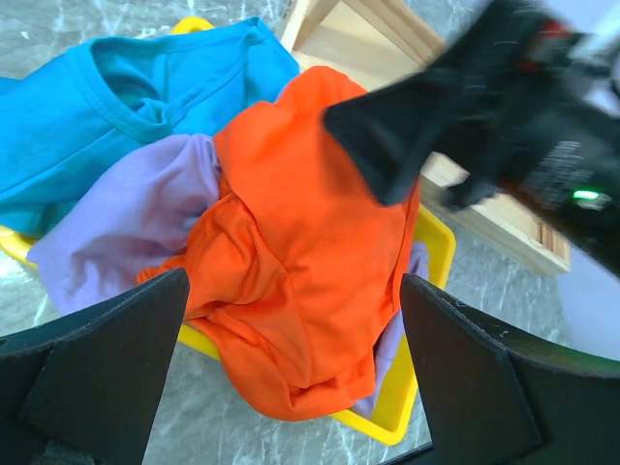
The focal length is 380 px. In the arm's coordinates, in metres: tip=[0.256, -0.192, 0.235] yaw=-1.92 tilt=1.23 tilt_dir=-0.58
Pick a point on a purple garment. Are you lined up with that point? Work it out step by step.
Purple garment: at (134, 218)
Spot straight below the gripper: (195, 303)
Offset right in the image ≈ -0.046 m
Offset up in the image ≈ 0.048 m
Image right, in the arm's axes = (cos(yaw), sin(yaw)) = (cos(-1.92), sin(-1.92)) = (-0.342, -0.940)
Image up, in the arm's axes = (-sin(yaw), cos(yaw)) = (0.940, -0.342)
Move = offset right × image right + offset up × image up = -0.046 × (-0.342, -0.940) + 0.048 × (0.940, -0.342) = (0.061, 0.027) m
New position = tip + move = (0.256, -0.192) + (0.061, 0.027) = (0.317, -0.165) m
Length of the move = √(0.061² + 0.027²) = 0.067 m
Lined up (within 0.02 m)? 0.067 ≥ 0.02, so no
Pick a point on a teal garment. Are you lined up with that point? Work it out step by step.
Teal garment: at (175, 97)
Spot straight below the gripper: (195, 303)
Offset right in the image ≈ -0.024 m
Offset up in the image ≈ 0.170 m
Image right, in the arm's axes = (cos(yaw), sin(yaw)) = (cos(-1.92), sin(-1.92)) = (-0.342, -0.940)
Image up, in the arm's axes = (-sin(yaw), cos(yaw)) = (0.940, -0.342)
Move = offset right × image right + offset up × image up = -0.024 × (-0.342, -0.940) + 0.170 × (0.940, -0.342) = (0.168, -0.036) m
New position = tip + move = (0.256, -0.192) + (0.168, -0.036) = (0.424, -0.228) m
Length of the move = √(0.168² + (-0.036)²) = 0.172 m
Lined up (within 0.02 m)? 0.172 ≥ 0.02, so no
